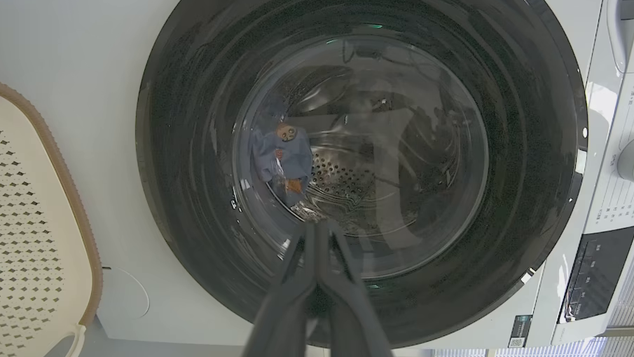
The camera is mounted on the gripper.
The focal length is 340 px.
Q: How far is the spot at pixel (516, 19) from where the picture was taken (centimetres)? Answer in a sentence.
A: The spot at pixel (516, 19) appears at a camera distance of 27.4 cm.
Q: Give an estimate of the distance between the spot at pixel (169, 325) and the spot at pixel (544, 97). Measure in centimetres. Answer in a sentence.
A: The straight-line distance between the spot at pixel (169, 325) and the spot at pixel (544, 97) is 56.1 cm.
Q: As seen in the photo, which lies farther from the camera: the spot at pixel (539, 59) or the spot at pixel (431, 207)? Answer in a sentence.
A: Comparing the spot at pixel (431, 207) and the spot at pixel (539, 59), the more distant object is the spot at pixel (431, 207).
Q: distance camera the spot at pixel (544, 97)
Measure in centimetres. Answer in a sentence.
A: From the look of it, the spot at pixel (544, 97) is 28.0 cm from the camera.
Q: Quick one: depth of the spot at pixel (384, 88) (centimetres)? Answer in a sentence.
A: The distance between the lens and the spot at pixel (384, 88) is 38.1 cm.
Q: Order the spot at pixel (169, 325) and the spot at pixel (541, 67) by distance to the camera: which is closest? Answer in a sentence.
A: Depth-wise, of the spot at pixel (169, 325) and the spot at pixel (541, 67), the nearer is the spot at pixel (541, 67).
